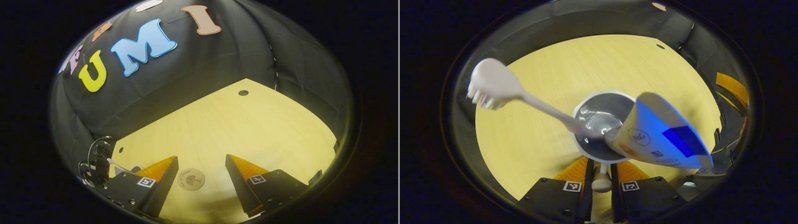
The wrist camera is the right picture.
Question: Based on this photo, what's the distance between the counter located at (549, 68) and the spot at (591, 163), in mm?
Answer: 311 mm

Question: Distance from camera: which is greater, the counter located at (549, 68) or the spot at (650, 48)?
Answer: The spot at (650, 48)

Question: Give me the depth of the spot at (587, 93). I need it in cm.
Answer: 23.1 cm

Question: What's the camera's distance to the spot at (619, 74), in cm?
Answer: 25.6 cm

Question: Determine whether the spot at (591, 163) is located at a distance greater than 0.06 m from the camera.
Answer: Yes

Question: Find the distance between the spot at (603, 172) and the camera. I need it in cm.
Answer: 8.6 cm

